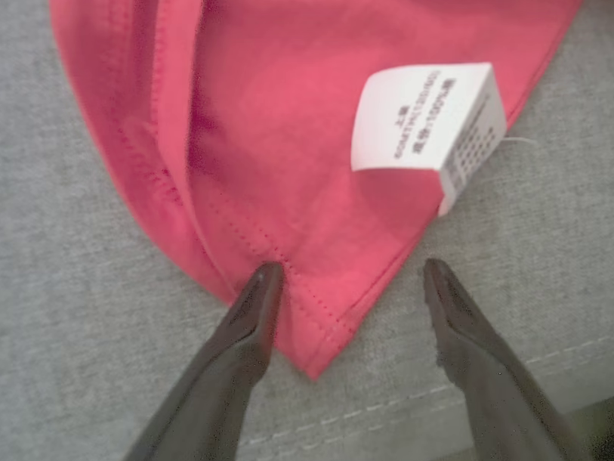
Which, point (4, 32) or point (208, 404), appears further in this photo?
point (4, 32)

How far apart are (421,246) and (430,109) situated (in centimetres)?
4.1

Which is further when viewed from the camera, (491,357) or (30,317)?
(30,317)

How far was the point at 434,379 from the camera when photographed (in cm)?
10.1

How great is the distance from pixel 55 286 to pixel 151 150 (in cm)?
4.2

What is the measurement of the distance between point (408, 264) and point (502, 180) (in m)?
0.038

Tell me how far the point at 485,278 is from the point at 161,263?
3.50 inches

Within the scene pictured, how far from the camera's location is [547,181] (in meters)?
0.104

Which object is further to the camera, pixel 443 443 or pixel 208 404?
pixel 443 443

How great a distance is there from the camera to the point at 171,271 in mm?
99

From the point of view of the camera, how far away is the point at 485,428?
2.49 inches

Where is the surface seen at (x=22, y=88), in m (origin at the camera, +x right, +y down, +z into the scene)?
(-0.074, -0.037, 0.103)

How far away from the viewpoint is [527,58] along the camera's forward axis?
0.102 m

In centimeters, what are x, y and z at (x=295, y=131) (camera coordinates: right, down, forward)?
(-0.3, -2.5, 9.6)

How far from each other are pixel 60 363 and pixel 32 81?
7.3cm

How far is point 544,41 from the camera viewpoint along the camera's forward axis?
10.3cm

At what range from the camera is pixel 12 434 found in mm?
95

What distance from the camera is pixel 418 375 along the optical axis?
10.0cm

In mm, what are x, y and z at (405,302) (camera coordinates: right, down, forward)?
(27, 20, 101)

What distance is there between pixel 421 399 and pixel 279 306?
0.162ft

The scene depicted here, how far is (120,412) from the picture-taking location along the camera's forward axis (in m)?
0.096
